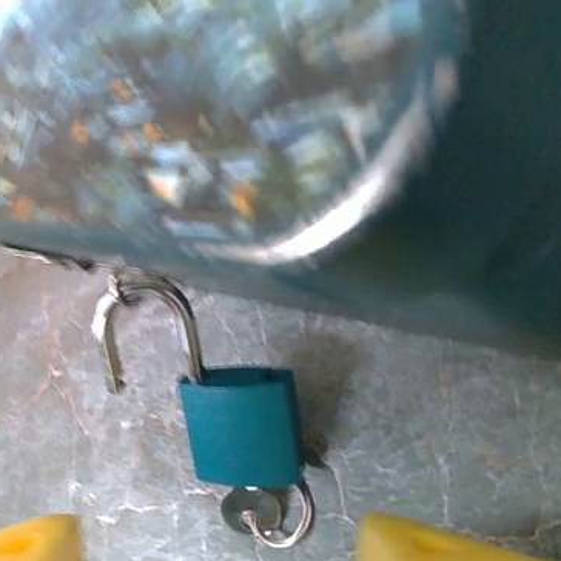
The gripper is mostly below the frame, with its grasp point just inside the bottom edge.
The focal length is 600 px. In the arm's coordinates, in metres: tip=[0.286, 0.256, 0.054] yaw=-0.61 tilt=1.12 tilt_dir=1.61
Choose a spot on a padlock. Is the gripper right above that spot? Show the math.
Padlock: pixel (241, 426)
Spot straight below the gripper: (380, 540)
Gap right in the picture ≈ -0.014 m
Gap up in the picture ≈ 0.022 m
Picture right, in the arm's axes = (cos(yaw), sin(yaw)) = (cos(-0.61), sin(-0.61)) = (0.820, -0.573)
Picture up, in the arm's axes = (-sin(yaw), cos(yaw)) = (0.573, 0.820)
Move = gap right × picture right + gap up × picture up = -0.014 × (0.820, -0.573) + 0.022 × (0.573, 0.820) = (0.001, 0.026) m
Goal = tip + move = (0.286, 0.256) + (0.001, 0.026) = (0.287, 0.282) m
Distance to move = √(0.001² + 0.026²) = 0.026 m
Lined up (within 0.02 m)? 0.026 ≥ 0.02, so no
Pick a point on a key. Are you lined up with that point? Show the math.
Key: pixel (262, 513)
Spot straight below the gripper: (380, 540)
Gap right in the picture ≈ -0.032 m
Gap up in the picture ≈ 0.006 m
Picture right, in the arm's axes = (cos(yaw), sin(yaw)) = (cos(-0.61), sin(-0.61)) = (0.820, -0.573)
Picture up, in the arm's axes = (-sin(yaw), cos(yaw)) = (0.573, 0.820)
Move = gap right × picture right + gap up × picture up = -0.032 × (0.820, -0.573) + 0.006 × (0.573, 0.820) = (-0.023, 0.023) m
Goal = tip + move = (0.286, 0.256) + (-0.023, 0.023) = (0.263, 0.279) m
Distance to move = √((-0.023)² + 0.023²) = 0.033 m
Lined up (within 0.02 m)? 0.033 ≥ 0.02, so no
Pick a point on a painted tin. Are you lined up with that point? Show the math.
Painted tin: pixel (227, 91)
Spot straight below the gripper: (380, 540)
Gap right in the picture ≈ 0.045 m (measured in the arm's xy plane; from this camera angle, the point appears left of the landing spot)
Gap up in the picture ≈ 0.039 m
Picture right, in the arm's axes = (cos(yaw), sin(yaw)) = (cos(-0.61), sin(-0.61)) = (0.820, -0.573)
Picture up, in the arm's axes = (-sin(yaw), cos(yaw)) = (0.573, 0.820)
Move = gap right × picture right + gap up × picture up = 0.045 × (0.820, -0.573) + 0.039 × (0.573, 0.820) = (0.059, 0.006) m
Goal = tip + move = (0.286, 0.256) + (0.059, 0.006) = (0.345, 0.262) m
Distance to move = √(0.059² + 0.006²) = 0.059 m
Lined up (within 0.02 m)? 0.059 ≥ 0.02, so no
